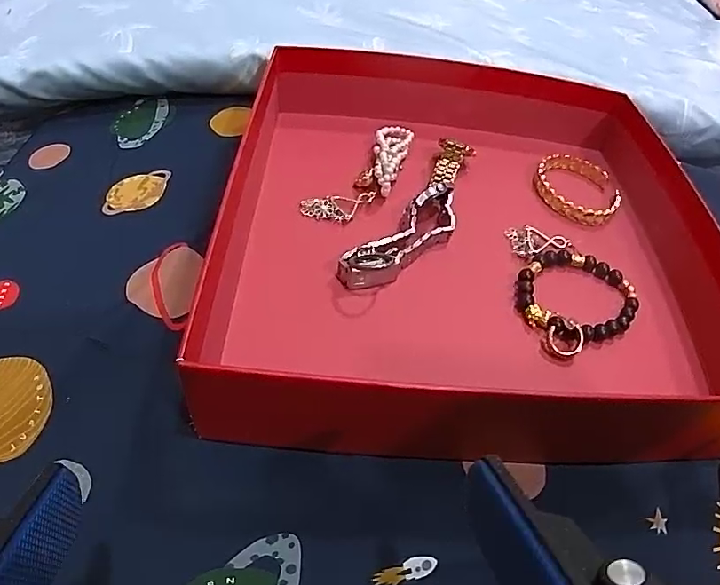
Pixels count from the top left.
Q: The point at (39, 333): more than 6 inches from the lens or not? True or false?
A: True
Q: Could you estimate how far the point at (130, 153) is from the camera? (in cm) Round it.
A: 31 centimetres
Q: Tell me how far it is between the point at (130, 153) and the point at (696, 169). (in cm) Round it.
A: 43 centimetres
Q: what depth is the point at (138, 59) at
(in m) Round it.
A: 0.32 metres
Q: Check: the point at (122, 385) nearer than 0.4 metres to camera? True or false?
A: True
